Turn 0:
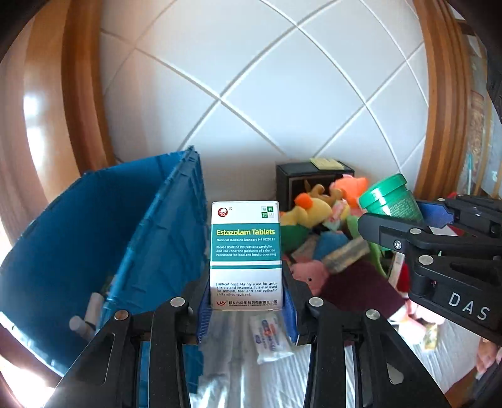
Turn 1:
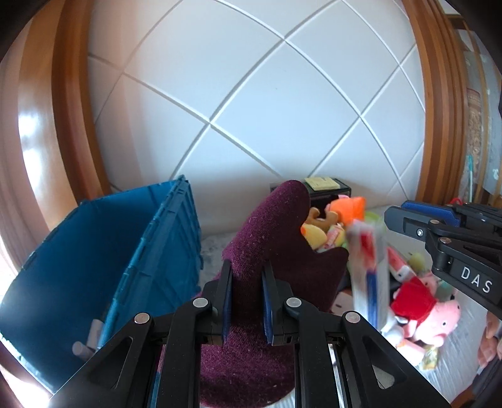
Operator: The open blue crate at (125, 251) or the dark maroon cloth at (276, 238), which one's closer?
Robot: the dark maroon cloth
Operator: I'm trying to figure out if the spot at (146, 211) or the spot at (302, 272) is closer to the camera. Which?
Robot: the spot at (302, 272)
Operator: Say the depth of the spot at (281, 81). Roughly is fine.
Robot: about 0.55 meters
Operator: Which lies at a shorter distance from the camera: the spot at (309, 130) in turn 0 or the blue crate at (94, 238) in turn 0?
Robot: the blue crate at (94, 238) in turn 0
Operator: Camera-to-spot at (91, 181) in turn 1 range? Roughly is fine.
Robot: about 0.54 meters
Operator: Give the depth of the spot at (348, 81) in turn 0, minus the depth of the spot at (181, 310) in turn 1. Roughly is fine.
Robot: 0.49 meters
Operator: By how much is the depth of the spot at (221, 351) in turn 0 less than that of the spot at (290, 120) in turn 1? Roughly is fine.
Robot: 0.30 meters
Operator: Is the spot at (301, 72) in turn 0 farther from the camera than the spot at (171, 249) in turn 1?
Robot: yes
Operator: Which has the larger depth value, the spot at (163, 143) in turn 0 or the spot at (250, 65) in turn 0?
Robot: the spot at (163, 143) in turn 0
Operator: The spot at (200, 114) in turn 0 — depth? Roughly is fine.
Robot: about 0.61 meters
